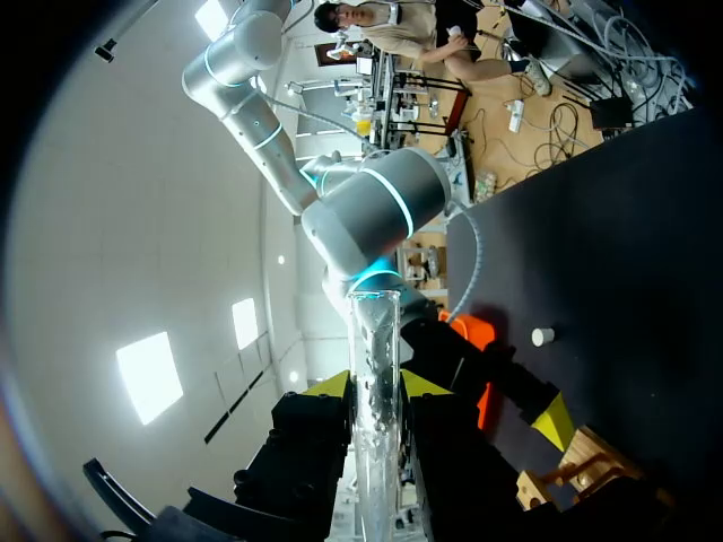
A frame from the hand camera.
Prompt: Between the spot at pixel [516, 156] and the spot at pixel [494, 255], what's closest to the camera? Reply in plain English.
Response: The spot at pixel [494, 255], it seems.

Prompt: What depth does the camera see the spot at pixel [210, 225] at? Reply in plain English.
Response: Approximately 7.0 feet.

Prompt: From this vantage point, how far off is the spot at pixel [336, 207]? Reply in plain English.
Response: Roughly 0.8 feet from the viewpoint.

Prompt: Work out how far the spot at pixel [268, 190] is from the camera's viewpoint. Reply in plain English.
Response: Depth: 11.6 feet.

Prompt: Along the viewing direction, how far away is the spot at pixel [262, 376]? Reply in plain English.
Response: Roughly 10.6 feet from the viewpoint.

Prompt: What's the distance from my viewpoint to the spot at pixel [203, 400]? Reply in plain English.
Response: Somewhere near 5.6 feet.

